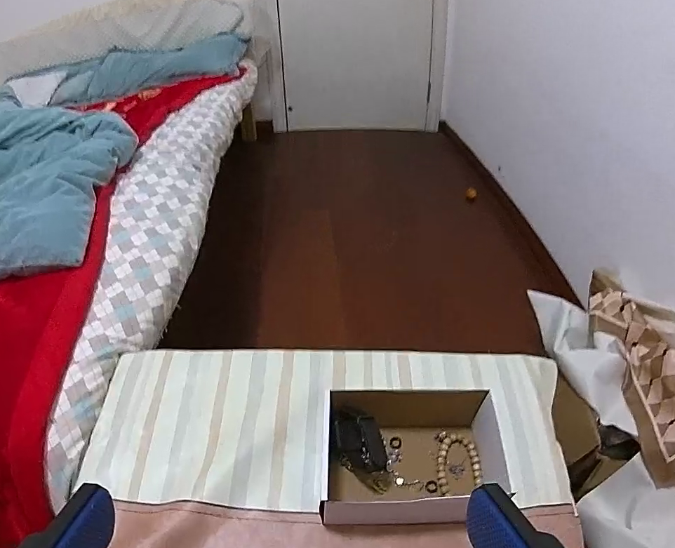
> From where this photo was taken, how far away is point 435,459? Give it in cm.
I'd say 43.2 cm.
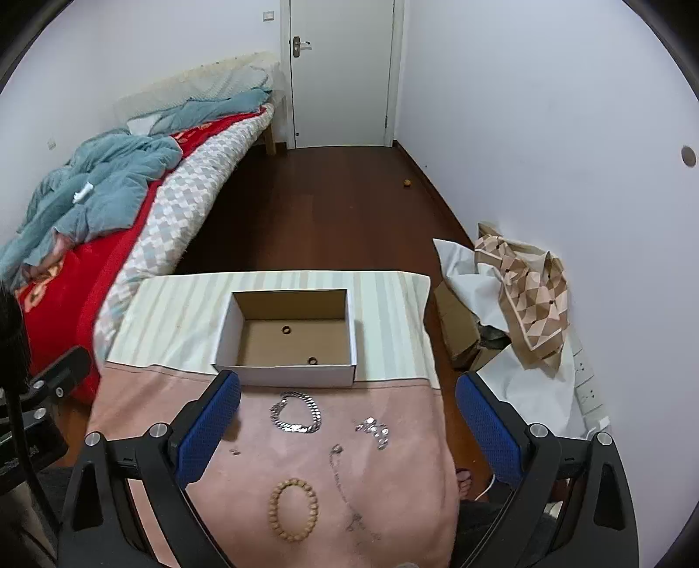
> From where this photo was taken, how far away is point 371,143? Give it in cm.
I'd say 212.4 cm.
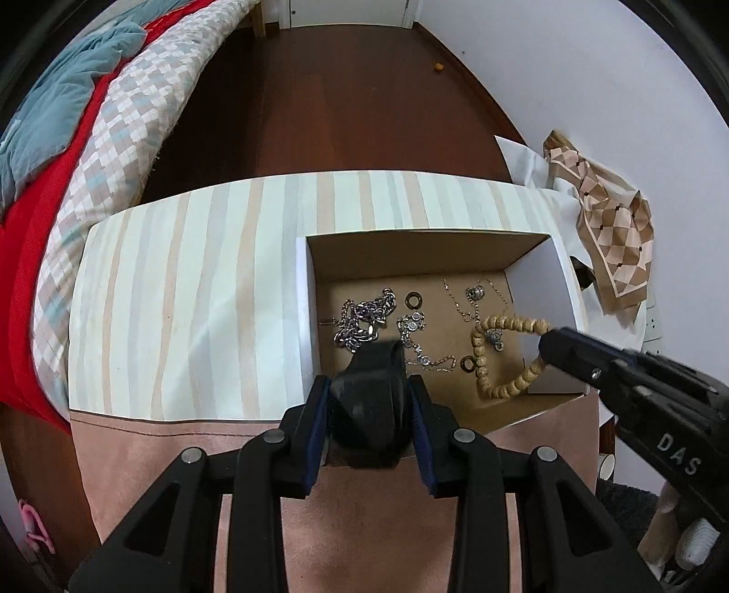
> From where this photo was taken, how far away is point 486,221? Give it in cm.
I'd say 24.9 cm.
